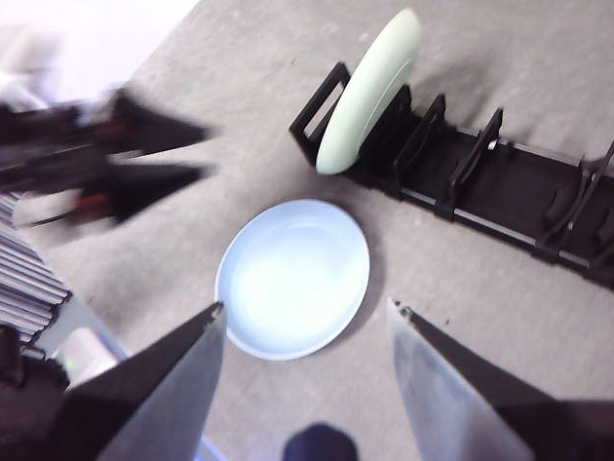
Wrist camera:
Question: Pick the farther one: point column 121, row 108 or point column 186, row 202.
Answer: Point column 186, row 202 is the farther one.

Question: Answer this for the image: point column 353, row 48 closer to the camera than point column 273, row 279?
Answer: no

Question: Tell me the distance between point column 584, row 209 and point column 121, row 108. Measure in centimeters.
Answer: About 45.2 cm.

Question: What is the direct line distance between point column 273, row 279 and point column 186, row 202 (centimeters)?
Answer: Close to 21.2 cm.

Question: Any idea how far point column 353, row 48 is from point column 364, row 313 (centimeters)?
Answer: 43.1 cm

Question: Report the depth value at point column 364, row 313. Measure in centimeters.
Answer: 49.6 cm, roughly.

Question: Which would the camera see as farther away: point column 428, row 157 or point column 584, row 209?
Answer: Point column 428, row 157.

